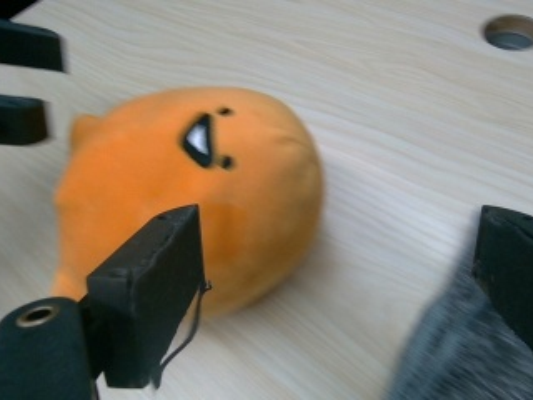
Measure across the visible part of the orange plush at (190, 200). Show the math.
Real span ~ 12.5 cm
Endpoints: (55, 198), (320, 203)
Span in pixels = sqrt((320 - 55)**2 + (203 - 198)**2) = 265 px
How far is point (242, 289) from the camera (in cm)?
17.1
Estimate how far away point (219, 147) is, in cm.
15.4
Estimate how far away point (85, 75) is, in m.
0.373
